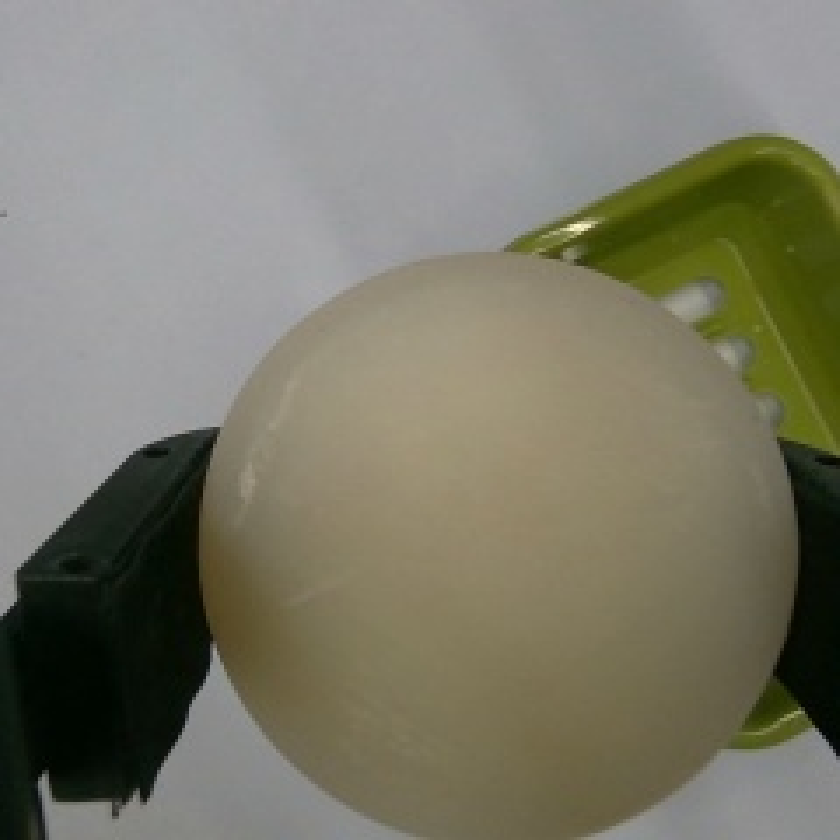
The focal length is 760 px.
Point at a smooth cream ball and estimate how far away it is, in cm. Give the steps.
Location: (502, 526)
Edge pixels: (201, 546), (792, 546)
Size in pixels = 792 - 201 = 591 px
Physical size ≈ 6.2 cm
Distance from the camera = focal length * physical size / size in pixels = 760 * 6.2 / 591 = 8.0 cm
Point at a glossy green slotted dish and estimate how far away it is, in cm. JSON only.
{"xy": [743, 218], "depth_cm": 19.5}
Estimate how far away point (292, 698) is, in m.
0.08
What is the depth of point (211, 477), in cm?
8.1
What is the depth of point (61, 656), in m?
0.07
